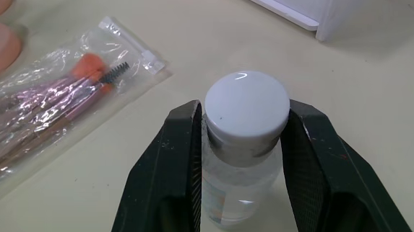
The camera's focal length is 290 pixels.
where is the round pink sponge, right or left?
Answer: left
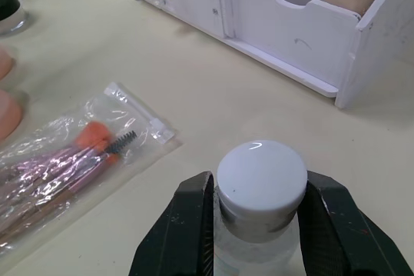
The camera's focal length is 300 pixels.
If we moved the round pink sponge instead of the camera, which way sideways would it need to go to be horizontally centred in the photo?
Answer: right
